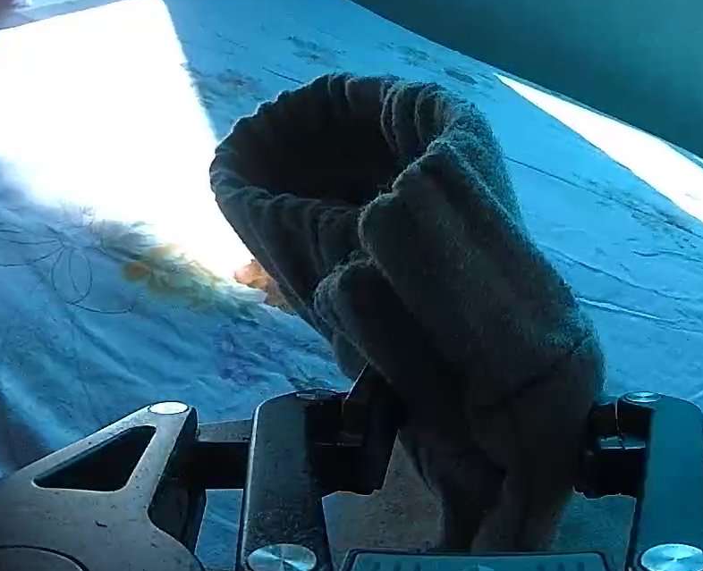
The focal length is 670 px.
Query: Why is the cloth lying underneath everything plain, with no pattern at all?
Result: It isn't plain; it has a floral pattern.
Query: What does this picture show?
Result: A gripper is at a dark, bunched-up piece of fabric with a ribbed opening, above a blue floral cloth with bright patches of light on it.
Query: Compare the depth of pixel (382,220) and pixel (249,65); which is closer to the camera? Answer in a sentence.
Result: Between pixel (382,220) and pixel (249,65), the one closer to the camera is pixel (382,220).
